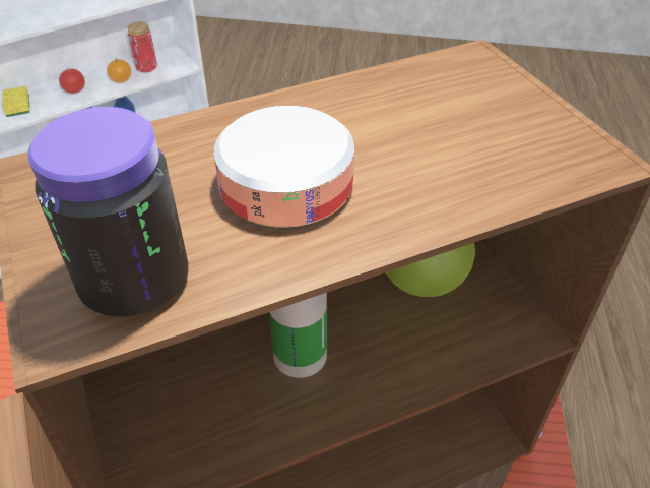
Question: The can at (284, 166) or the point at (435, 478), which one's closer?
Answer: The can at (284, 166)

Question: I'm wondering how far the can at (284, 166) is from the point at (123, 483). No need to be exact.
Answer: 26 cm

Question: Say which is nearer to the lens: the point at (643, 122) or the jar at (111, 208).
Answer: The jar at (111, 208)

Question: camera to the point at (364, 248) distance pls
No need to be exact.
Answer: 37 cm

Question: Does the point at (180, 168) sit beyond the 20 cm mark from the camera? Write 1 for yes and 0 for no.
Answer: 1

Question: Distance, the point at (64, 98) to the jar at (111, 208)? No need to be exact.
Answer: 159 cm

Question: Find the distance between the point at (364, 248) and the point at (276, 481). No need to be exact.
Answer: 37 cm

